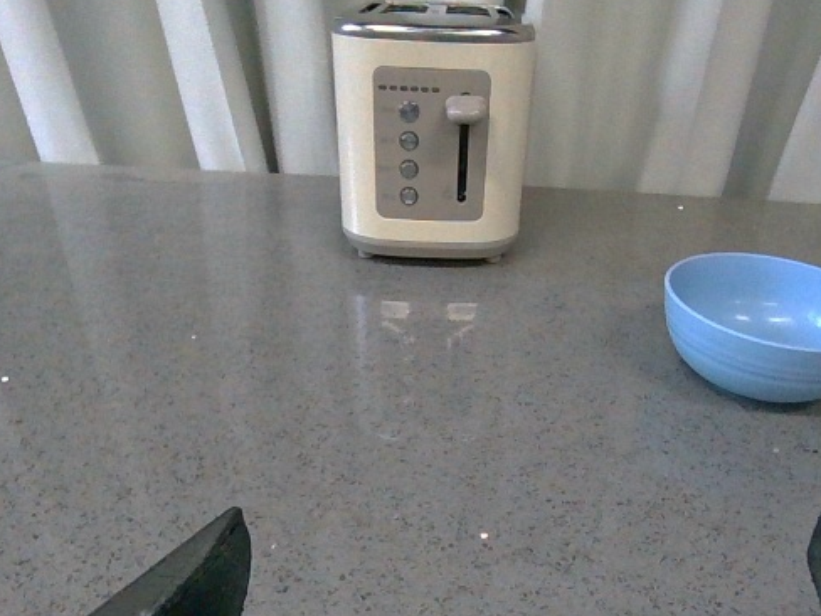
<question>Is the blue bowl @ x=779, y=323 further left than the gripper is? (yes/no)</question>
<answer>No</answer>
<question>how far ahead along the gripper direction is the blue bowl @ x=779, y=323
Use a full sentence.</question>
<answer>Along the tool axis, the blue bowl @ x=779, y=323 sits beyond the tool tip by 13.6 in.</answer>
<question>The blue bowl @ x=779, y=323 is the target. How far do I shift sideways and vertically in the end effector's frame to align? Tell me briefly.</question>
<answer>It's 8.3 in to the right and 4.7 in down.</answer>
